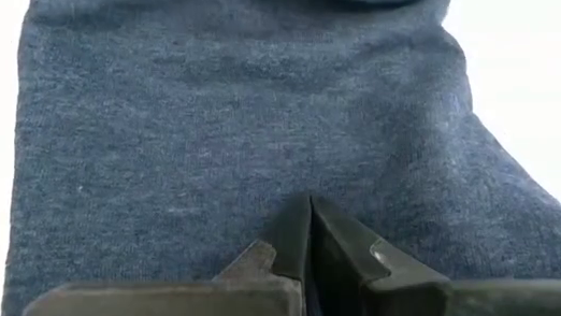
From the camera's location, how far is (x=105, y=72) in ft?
0.366

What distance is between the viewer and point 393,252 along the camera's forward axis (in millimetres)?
70

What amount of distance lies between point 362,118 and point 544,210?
63 mm

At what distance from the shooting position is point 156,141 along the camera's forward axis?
108mm

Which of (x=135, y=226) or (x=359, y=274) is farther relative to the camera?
(x=135, y=226)

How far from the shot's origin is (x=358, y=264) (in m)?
0.064

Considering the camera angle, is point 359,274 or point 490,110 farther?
point 490,110

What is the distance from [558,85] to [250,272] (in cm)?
16.4

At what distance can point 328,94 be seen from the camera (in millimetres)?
125

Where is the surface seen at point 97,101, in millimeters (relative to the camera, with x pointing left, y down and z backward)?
(58, -18, -107)

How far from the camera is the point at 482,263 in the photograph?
10.2cm

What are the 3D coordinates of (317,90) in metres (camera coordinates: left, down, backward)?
(-0.013, -0.024, -0.125)

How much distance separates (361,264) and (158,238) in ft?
0.193

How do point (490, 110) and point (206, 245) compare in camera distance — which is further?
point (490, 110)

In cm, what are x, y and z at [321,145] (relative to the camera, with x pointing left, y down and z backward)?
(-1.4, -0.4, -11.6)

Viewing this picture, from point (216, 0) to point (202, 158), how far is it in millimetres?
63

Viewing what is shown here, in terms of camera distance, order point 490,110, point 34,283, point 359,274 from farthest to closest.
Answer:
point 490,110 > point 34,283 > point 359,274

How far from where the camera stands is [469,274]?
10.1 centimetres

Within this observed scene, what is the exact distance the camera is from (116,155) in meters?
0.104

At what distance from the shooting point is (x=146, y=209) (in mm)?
100

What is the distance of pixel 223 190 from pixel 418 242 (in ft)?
0.198

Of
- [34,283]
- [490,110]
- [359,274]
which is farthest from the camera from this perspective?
[490,110]

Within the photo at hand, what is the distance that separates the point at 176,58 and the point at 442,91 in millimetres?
95
